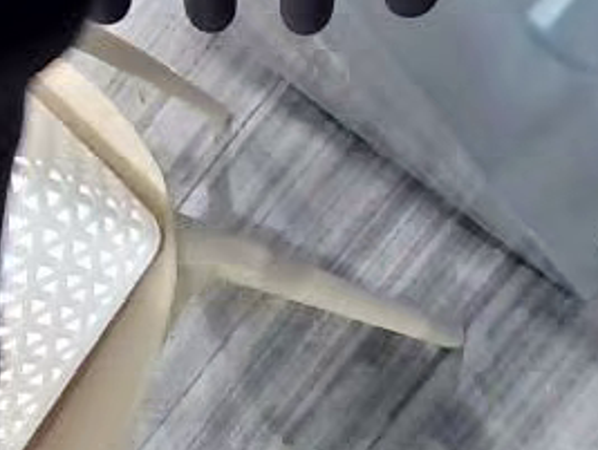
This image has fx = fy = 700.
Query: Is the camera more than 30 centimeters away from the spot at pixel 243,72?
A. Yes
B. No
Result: A.
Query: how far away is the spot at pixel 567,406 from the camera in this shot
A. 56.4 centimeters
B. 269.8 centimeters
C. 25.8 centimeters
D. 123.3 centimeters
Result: A.
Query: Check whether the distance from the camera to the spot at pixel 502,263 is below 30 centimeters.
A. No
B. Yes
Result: A.
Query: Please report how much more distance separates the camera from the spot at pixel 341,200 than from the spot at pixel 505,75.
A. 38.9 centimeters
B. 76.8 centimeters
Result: A.
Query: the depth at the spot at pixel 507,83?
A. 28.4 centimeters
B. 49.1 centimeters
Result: A.
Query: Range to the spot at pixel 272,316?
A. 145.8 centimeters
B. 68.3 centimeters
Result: B.
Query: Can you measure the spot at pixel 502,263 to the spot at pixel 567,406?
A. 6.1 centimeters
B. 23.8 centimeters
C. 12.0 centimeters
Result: C.
